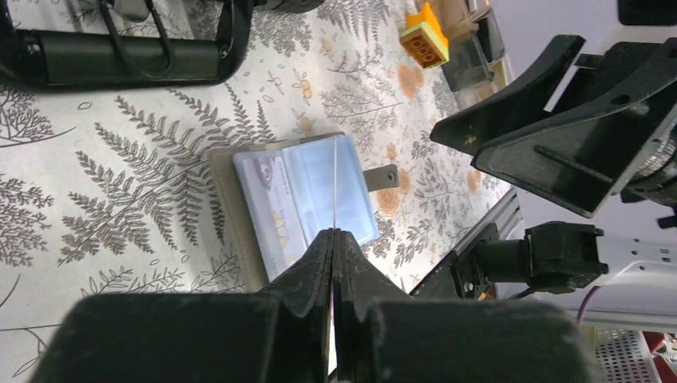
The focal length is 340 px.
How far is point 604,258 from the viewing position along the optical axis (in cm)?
40.5

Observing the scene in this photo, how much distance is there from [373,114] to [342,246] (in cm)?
27.9

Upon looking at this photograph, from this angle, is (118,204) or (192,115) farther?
(192,115)

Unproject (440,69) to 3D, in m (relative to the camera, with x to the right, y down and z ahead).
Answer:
(0.159, -0.199, 0.543)

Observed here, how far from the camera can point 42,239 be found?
15.2cm

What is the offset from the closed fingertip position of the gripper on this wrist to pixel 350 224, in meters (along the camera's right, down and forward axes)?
(0.010, 0.006, 0.140)

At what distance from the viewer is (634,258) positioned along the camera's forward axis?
1.310ft

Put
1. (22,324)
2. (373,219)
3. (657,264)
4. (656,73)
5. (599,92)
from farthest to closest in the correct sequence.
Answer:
(657,264), (373,219), (599,92), (656,73), (22,324)

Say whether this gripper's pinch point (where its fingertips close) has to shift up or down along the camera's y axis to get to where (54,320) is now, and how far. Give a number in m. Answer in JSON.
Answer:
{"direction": "down", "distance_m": 0.037}

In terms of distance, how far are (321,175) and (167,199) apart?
11.7 centimetres

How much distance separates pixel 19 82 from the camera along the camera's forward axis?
0.15m

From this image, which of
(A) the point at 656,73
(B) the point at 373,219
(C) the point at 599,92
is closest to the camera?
(A) the point at 656,73

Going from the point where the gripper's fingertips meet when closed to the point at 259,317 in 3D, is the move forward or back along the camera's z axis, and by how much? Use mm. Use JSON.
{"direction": "back", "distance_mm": 117}

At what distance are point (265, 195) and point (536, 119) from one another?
199mm

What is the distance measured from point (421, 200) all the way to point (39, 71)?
0.37m

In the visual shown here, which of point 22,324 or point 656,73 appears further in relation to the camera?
point 656,73

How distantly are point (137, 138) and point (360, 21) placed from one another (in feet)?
0.95

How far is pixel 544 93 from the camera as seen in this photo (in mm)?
236

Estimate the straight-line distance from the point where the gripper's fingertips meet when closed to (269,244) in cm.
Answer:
8.5

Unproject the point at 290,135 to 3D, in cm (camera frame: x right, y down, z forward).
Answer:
(-4.0, -4.8, 27.7)

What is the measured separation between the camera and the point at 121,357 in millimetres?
30

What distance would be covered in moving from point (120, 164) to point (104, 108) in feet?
0.10

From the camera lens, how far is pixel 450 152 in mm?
524

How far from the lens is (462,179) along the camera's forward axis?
0.54m

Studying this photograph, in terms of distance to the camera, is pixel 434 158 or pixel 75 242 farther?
pixel 434 158

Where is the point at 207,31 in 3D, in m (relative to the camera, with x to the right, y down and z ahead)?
(-0.091, -0.112, 0.234)

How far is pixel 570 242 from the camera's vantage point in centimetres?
42.4
